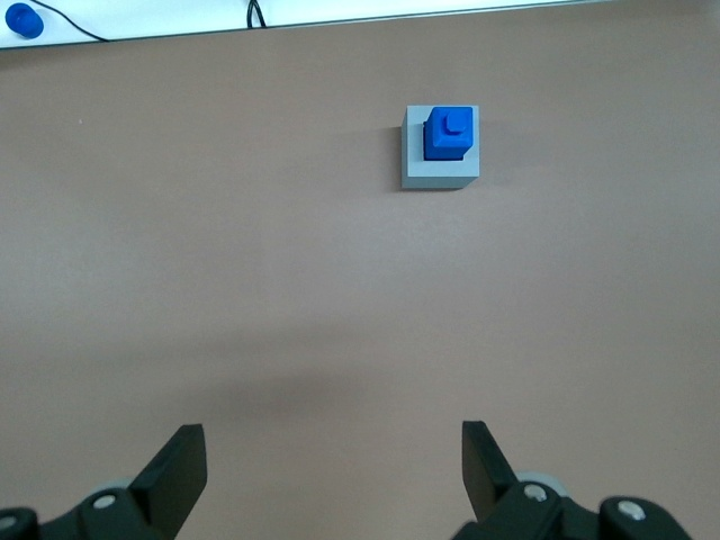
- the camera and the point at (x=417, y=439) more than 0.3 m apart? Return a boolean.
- true
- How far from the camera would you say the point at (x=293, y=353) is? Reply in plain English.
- The depth is 0.615 m.
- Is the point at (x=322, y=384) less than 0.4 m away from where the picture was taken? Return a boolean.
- false
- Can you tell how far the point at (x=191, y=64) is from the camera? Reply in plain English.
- Roughly 0.615 m from the viewpoint.
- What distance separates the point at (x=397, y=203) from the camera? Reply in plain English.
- I'd estimate 0.619 m.
